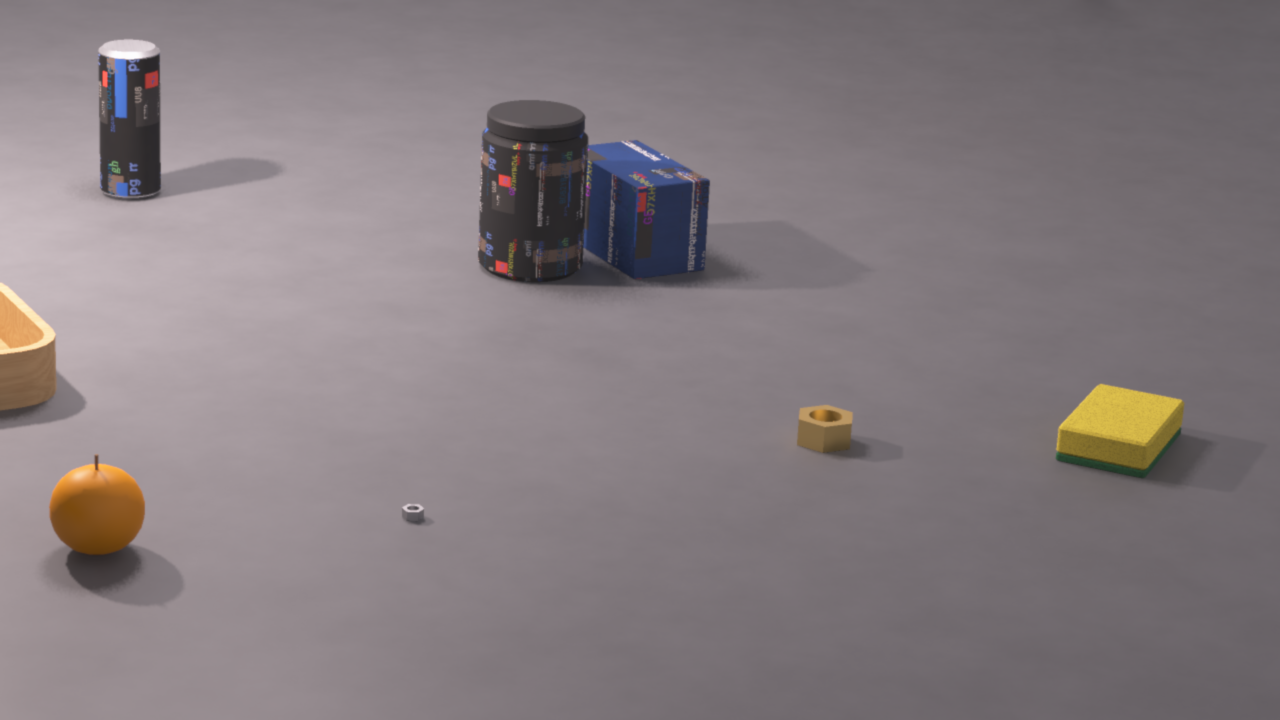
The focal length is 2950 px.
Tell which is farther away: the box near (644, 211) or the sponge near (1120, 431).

the box

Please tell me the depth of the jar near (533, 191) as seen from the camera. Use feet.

7.9 ft

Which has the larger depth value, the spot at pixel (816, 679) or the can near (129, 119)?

the can near (129, 119)

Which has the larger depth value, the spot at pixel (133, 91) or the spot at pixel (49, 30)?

the spot at pixel (49, 30)

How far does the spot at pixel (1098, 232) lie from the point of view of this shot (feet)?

8.7 ft

